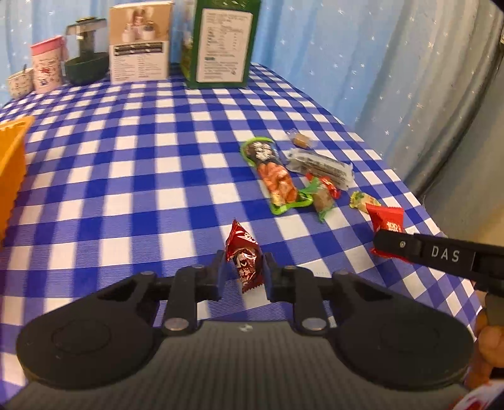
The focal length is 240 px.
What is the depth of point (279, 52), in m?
0.697
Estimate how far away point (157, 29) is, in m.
0.373
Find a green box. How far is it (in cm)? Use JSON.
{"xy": [219, 29], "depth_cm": 35.4}
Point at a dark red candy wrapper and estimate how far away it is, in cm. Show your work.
Position in the image: (242, 248)
Edge pixels: (232, 259), (259, 246)
Apparent span = sqrt((259 - 232)**2 + (259 - 246)**2) = 30 px
True span ~ 2.0 cm
Depth = focal length * true span / apparent span = 240 * 2.0 / 30 = 16.0 cm
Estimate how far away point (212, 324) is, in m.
0.060
